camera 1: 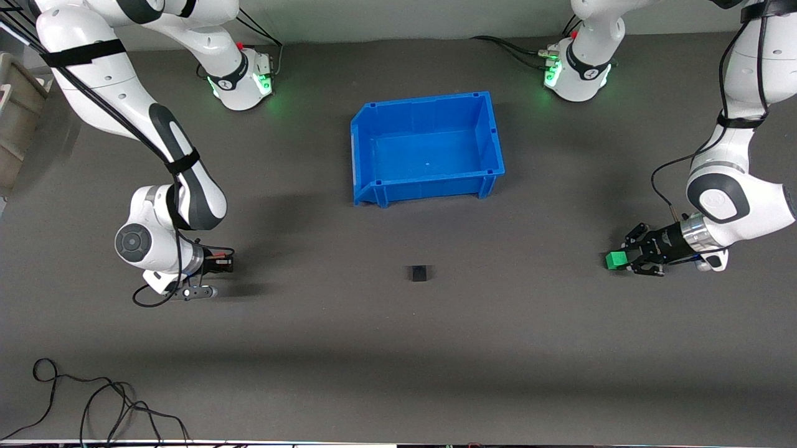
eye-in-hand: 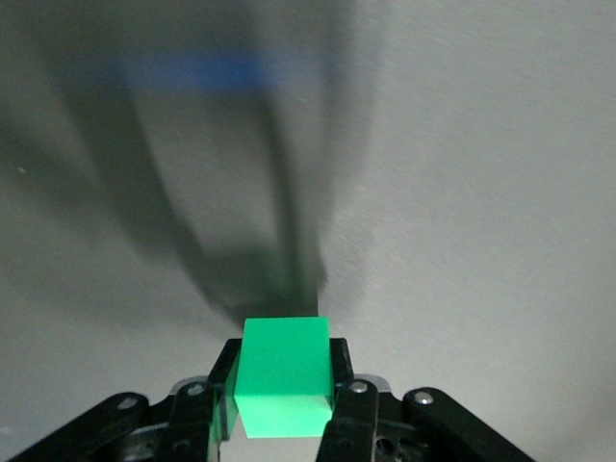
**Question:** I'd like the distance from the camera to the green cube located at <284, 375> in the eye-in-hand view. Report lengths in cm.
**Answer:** 13.2

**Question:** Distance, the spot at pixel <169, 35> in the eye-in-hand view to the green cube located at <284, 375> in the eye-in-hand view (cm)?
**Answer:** 11.1

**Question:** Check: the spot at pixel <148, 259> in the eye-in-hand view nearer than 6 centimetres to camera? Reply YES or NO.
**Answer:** NO

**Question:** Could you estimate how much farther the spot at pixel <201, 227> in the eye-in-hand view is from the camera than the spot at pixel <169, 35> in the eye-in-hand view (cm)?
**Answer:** 3.9

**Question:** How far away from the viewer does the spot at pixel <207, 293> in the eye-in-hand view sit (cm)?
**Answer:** 15.4

